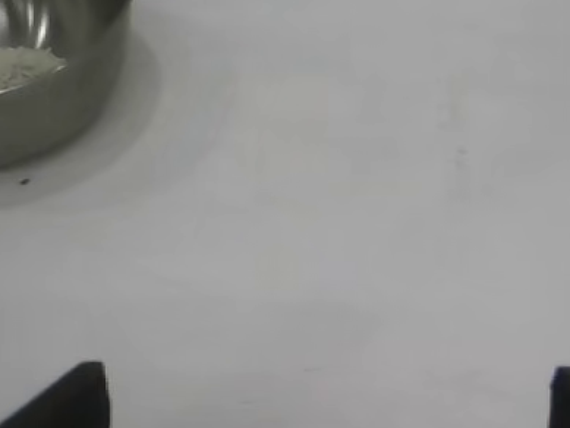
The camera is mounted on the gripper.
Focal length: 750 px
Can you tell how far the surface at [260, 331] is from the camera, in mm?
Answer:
roughly 393 mm
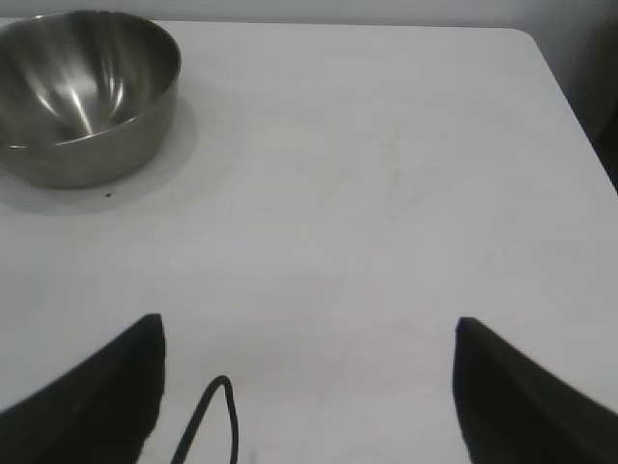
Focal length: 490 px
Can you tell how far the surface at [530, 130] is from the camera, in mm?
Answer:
roughly 528 mm
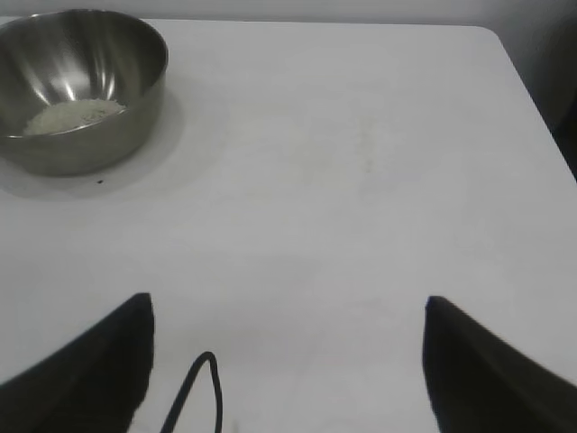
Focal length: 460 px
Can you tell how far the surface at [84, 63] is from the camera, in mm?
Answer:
roughly 533 mm
